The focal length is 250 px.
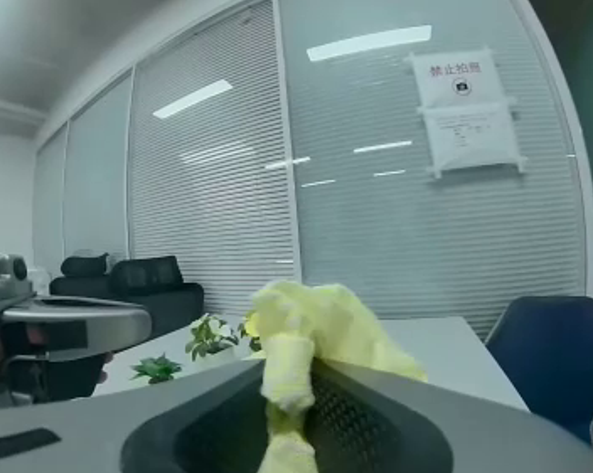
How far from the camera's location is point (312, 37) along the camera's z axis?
0.980 m

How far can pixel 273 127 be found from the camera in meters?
1.047

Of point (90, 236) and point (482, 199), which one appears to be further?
point (90, 236)

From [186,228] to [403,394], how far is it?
1299 mm

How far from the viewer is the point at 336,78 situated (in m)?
0.947

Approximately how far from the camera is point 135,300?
1014mm

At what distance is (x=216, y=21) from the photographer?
1190 mm

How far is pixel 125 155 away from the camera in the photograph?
4.636 ft

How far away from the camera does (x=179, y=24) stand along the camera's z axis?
4.186ft

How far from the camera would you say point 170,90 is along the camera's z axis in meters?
1.296

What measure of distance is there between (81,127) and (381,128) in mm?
2435

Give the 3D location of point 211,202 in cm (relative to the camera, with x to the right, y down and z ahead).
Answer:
(-40.4, -16.0, 116.1)

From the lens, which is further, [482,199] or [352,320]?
[482,199]

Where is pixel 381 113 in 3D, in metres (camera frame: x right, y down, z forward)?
(0.326, -0.467, 0.887)

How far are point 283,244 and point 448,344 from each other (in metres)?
0.680

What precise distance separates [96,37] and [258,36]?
6.198 ft

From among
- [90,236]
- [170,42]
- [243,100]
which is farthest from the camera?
[90,236]

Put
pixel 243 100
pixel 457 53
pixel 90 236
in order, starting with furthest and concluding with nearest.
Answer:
pixel 90 236 > pixel 243 100 > pixel 457 53

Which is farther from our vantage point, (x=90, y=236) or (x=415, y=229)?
(x=90, y=236)

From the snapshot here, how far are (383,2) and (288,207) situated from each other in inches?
40.55

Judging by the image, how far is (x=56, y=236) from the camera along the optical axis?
1845mm

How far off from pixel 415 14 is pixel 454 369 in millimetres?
1286

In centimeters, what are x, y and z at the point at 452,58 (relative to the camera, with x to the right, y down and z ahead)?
(60.4, -68.3, 77.1)
